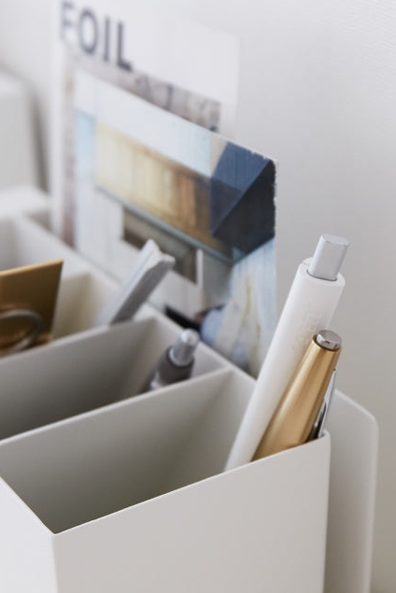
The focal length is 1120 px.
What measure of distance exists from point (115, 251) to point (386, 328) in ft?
0.51

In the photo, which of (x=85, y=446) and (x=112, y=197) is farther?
(x=112, y=197)

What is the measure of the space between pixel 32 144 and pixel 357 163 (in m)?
0.35

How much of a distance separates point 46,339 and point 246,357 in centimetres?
10

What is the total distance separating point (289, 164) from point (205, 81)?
0.06m

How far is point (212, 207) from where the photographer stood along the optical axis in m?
0.48

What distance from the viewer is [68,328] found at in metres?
0.59

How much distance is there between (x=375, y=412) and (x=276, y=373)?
116 mm

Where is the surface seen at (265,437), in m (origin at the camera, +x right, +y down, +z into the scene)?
(0.03, 0.05, 0.42)

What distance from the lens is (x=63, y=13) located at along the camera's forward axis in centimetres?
58

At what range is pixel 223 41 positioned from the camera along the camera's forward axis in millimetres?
474

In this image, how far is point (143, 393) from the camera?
48cm

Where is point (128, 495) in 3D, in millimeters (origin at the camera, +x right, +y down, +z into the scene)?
(-30, 86, 479)

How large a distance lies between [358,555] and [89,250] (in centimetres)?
23

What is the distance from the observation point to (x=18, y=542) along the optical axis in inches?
14.9

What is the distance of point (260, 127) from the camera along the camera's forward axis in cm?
53

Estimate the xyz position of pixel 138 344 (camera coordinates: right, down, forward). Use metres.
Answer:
(-0.03, 0.02, 0.52)

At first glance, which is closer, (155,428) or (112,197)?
(155,428)

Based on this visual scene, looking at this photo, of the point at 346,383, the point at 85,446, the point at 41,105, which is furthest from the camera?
the point at 41,105

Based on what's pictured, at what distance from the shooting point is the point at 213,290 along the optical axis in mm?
497

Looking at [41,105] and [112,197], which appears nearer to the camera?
[112,197]

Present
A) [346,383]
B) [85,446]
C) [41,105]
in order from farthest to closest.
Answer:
[41,105] > [346,383] > [85,446]

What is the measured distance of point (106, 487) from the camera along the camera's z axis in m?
0.46
